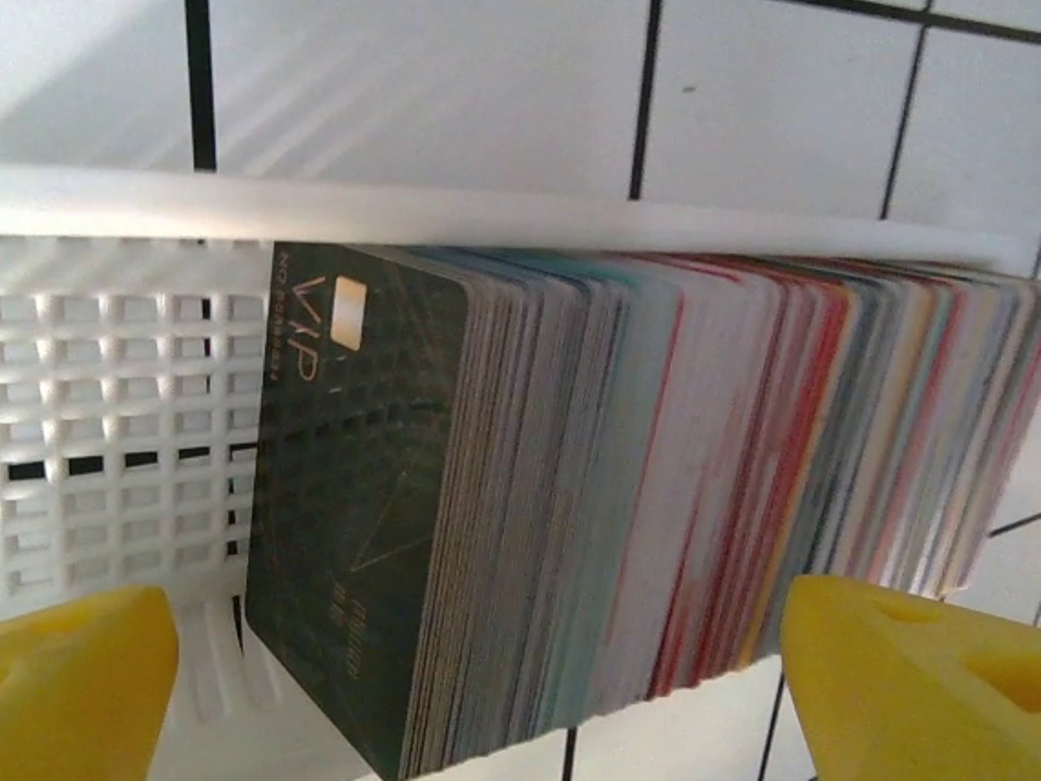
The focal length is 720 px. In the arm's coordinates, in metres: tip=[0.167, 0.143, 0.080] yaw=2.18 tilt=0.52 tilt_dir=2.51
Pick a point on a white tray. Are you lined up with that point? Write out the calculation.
White tray: at (73, 415)
Spot straight below the gripper: (417, 555)
Offset right in the picture: about -0.043 m
Offset up in the picture: about 0.013 m
Picture right, in the arm's axes = (cos(yaw), sin(yaw)) = (cos(2.18), sin(2.18)) = (-0.572, 0.820)
Picture up, in the arm's axes = (-sin(yaw), cos(yaw)) = (-0.820, -0.572)
Move = offset right * picture right + offset up * picture up = -0.043 * (-0.572, 0.820) + 0.013 * (-0.820, -0.572) = (0.014, -0.043) m
Goal = tip + move = (0.167, 0.143) + (0.014, -0.043) = (0.181, 0.100) m
Distance to move = sqrt(0.014^2 + (-0.043)^2) = 0.045 m
Lined up (within 0.02 m)? 0.045 >= 0.02, so no
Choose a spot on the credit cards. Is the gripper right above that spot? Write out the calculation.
Credit cards: at (658, 489)
Spot straight below the gripper: (417, 555)
Offset right in the picture: about 0.044 m
Offset up in the picture: about 0.001 m
Picture right, in the arm's axes = (cos(yaw), sin(yaw)) = (cos(2.18), sin(2.18)) = (-0.572, 0.820)
Picture up, in the arm's axes = (-sin(yaw), cos(yaw)) = (-0.820, -0.572)
Move = offset right * picture right + offset up * picture up = 0.044 * (-0.572, 0.820) + 0.001 * (-0.820, -0.572) = (-0.026, 0.036) m
Goal = tip + move = (0.167, 0.143) + (-0.026, 0.036) = (0.141, 0.179) m
Distance to move = sqrt((-0.026)^2 + 0.036^2) = 0.044 m
Lined up (within 0.02 m)? 0.044 >= 0.02, so no
